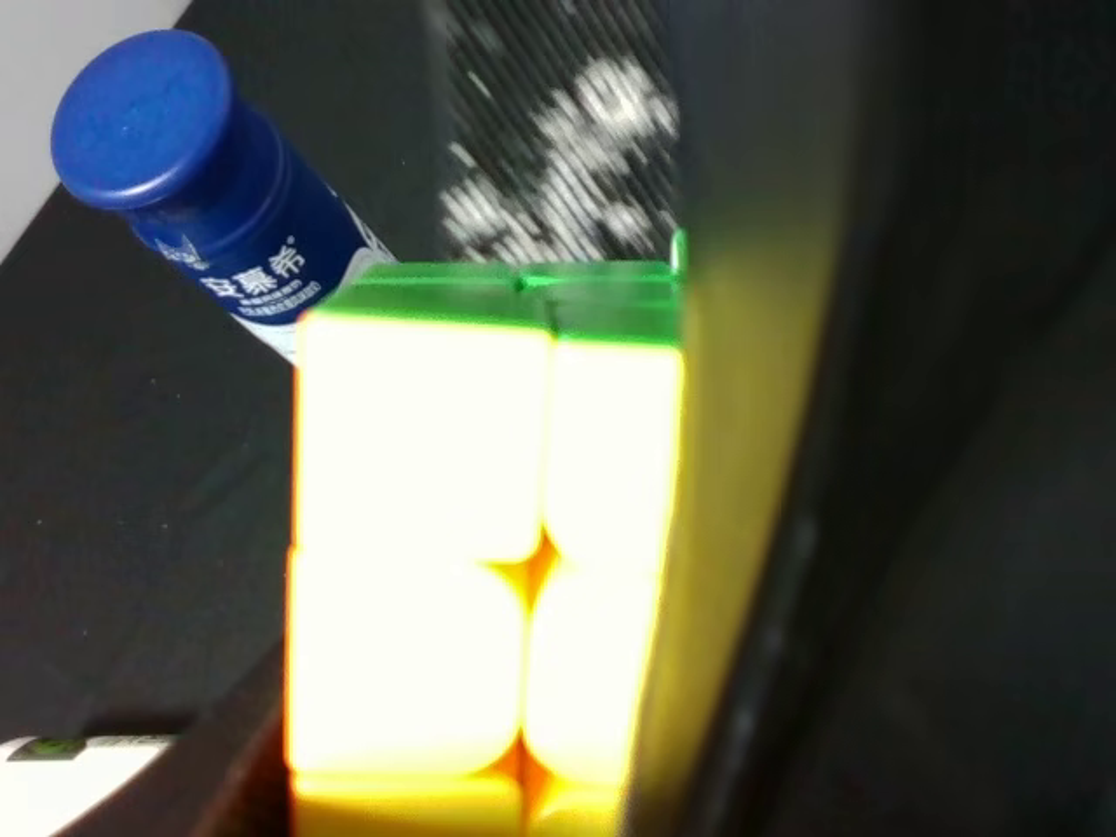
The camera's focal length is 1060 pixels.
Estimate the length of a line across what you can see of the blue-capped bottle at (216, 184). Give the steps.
Physical size ≈ 4.4 cm
Endpoints: (156, 248), (274, 125)
Apparent size = √((274 - 156)² + (248 - 125)²) = 170 px
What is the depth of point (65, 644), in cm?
42.4
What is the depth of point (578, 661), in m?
0.083
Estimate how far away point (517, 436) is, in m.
0.078
